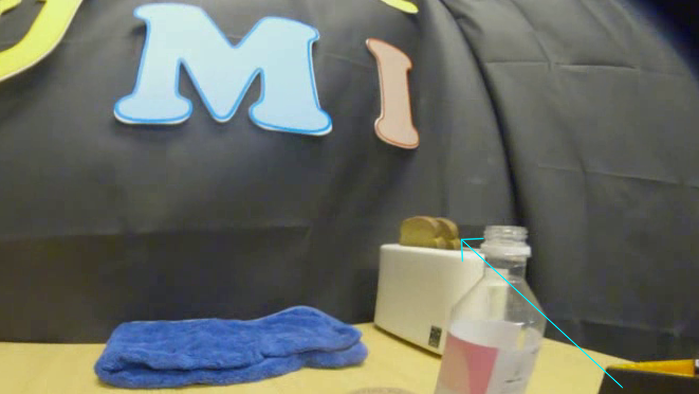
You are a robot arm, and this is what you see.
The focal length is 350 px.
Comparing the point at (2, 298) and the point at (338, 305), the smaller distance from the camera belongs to the point at (2, 298).
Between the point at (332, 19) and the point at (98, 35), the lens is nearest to the point at (98, 35).
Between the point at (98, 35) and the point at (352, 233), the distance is 65 centimetres.
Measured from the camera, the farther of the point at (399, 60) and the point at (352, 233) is the point at (399, 60).
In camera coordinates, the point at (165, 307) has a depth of 43 centimetres.
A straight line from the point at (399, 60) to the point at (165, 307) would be 80 centimetres long.
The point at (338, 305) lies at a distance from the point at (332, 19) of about 72 centimetres.
